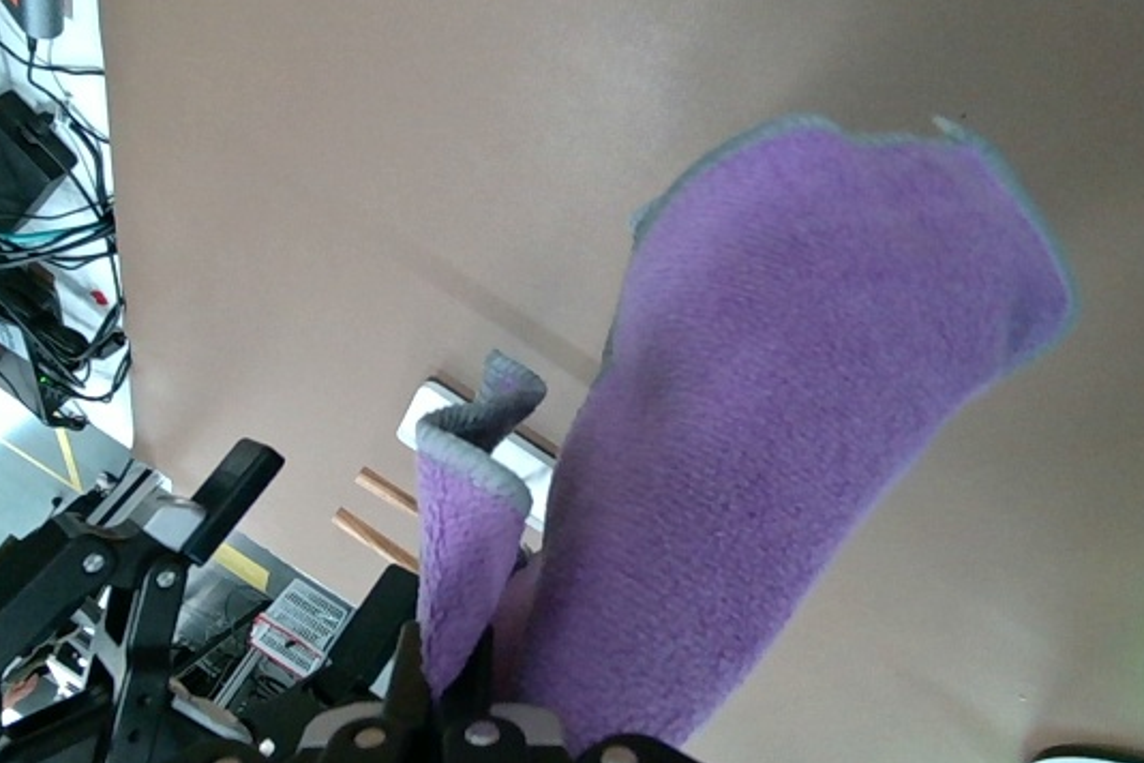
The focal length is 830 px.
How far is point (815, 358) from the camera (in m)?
0.165
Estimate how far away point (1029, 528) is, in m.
0.532
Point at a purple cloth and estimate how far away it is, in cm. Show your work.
Location: (830, 288)
Edges: (619, 300), (859, 520)
Size in pixels = √((859 - 619)² + (520 - 300)²) = 326 px
Physical size ≈ 6.8 cm
Depth = focal length × physical size / size in pixels = 830 × 6.8 / 326 = 17.3 cm
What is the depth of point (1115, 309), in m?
0.412
